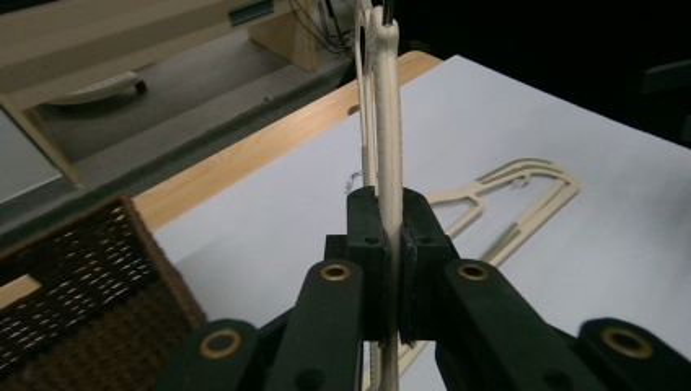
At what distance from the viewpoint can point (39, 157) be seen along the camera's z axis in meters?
1.187

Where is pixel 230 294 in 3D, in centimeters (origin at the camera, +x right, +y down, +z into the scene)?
(-12.2, 10.4, 37.4)

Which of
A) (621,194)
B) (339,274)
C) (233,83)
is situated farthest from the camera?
(233,83)

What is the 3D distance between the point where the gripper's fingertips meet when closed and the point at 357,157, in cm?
40.0

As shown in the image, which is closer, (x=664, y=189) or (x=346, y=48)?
(x=664, y=189)

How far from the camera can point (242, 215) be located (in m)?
0.443

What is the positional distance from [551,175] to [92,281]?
55.2 centimetres

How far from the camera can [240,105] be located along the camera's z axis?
5.325 ft

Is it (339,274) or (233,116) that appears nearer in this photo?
(339,274)

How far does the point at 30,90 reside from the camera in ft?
3.605

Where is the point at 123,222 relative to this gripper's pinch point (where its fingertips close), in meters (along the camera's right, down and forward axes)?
(-0.214, 0.017, 0.209)

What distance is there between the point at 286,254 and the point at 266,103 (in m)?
1.350

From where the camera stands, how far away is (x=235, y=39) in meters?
2.047

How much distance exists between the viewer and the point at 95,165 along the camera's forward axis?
54.27 inches

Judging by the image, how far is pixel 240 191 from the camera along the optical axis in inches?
18.51

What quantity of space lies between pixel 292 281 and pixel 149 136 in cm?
139.6

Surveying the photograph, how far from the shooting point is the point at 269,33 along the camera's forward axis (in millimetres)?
1862

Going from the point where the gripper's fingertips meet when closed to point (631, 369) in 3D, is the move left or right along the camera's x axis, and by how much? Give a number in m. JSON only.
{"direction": "right", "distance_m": 0.032}

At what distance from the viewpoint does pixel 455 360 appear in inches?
2.81

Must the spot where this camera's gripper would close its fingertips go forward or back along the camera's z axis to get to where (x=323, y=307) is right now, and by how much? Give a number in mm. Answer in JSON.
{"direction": "back", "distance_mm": 51}

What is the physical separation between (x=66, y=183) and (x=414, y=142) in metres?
1.397

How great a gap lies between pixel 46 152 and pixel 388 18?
1.517 meters

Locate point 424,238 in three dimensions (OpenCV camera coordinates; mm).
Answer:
(18, 10, 82)

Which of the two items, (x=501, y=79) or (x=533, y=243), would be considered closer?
(x=533, y=243)

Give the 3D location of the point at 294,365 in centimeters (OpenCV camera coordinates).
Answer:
(-0.7, 2.4, 5.0)

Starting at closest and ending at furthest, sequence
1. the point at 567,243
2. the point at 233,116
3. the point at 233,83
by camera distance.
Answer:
the point at 567,243 → the point at 233,116 → the point at 233,83

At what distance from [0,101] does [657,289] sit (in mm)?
1563
